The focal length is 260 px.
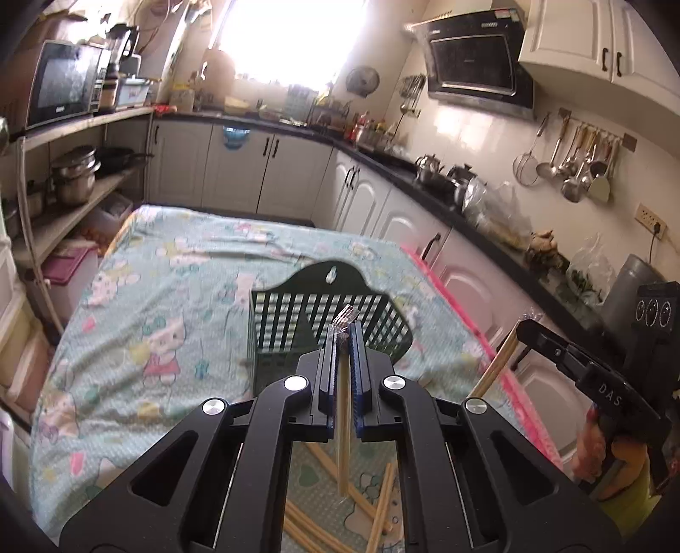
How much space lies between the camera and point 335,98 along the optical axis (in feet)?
6.118

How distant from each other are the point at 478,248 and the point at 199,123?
161.7cm

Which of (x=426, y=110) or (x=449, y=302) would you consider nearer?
(x=449, y=302)

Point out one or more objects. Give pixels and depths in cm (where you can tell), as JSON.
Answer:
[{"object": "cartoon-print cloth", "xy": [179, 298], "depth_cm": 35.3}, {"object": "green utensil basket", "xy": [323, 323]}]

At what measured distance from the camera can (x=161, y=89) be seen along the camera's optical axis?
119.5 centimetres

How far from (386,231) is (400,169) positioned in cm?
33.4

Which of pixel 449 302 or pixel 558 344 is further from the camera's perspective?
pixel 449 302

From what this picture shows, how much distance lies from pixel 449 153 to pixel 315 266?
1.530 metres

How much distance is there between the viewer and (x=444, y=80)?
1260 millimetres

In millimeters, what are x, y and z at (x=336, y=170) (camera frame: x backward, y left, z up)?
(-1579, 19, 639)

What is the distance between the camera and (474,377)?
15.96 inches

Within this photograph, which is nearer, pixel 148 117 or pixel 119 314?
pixel 119 314

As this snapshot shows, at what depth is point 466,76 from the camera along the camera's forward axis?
1.064 m

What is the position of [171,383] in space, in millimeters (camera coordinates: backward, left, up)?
(-243, 198, -133)

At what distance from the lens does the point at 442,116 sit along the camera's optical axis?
4.792 feet

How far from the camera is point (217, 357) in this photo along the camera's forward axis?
30.2 centimetres

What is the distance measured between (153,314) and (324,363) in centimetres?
34.7

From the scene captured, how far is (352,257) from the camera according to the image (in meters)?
0.642
